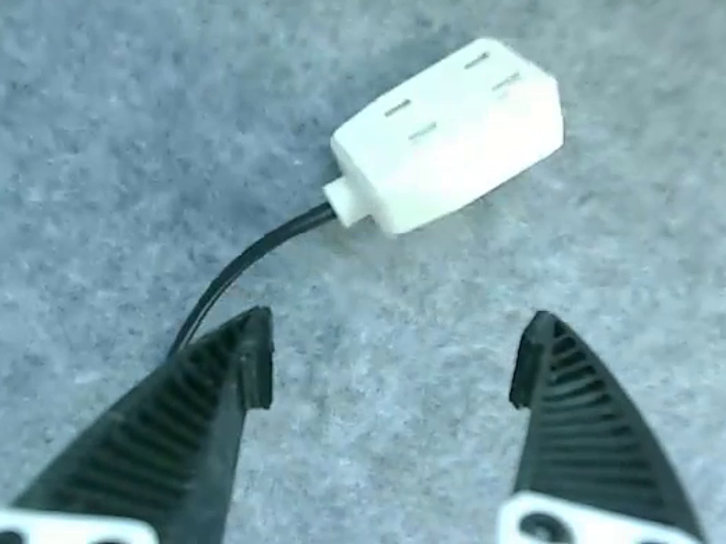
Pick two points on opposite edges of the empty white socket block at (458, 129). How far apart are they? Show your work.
True size ≈ 5.9 cm
Edge pixels: (332, 205), (549, 75)
Apparent size = √((549 − 332)² + (205 − 75)²) = 253 px
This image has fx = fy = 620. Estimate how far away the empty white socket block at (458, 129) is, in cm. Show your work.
Depth = focal length × true size ÷ apparent size = 620 × 5.9 ÷ 253 = 14.5 cm
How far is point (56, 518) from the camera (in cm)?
7.5
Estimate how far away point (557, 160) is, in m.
0.17
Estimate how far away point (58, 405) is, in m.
0.16
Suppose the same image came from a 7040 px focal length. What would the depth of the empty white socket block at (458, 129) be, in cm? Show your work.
Depth = focal length × true size ÷ apparent size = 7040 × 5.9 ÷ 253 = 164.2 cm
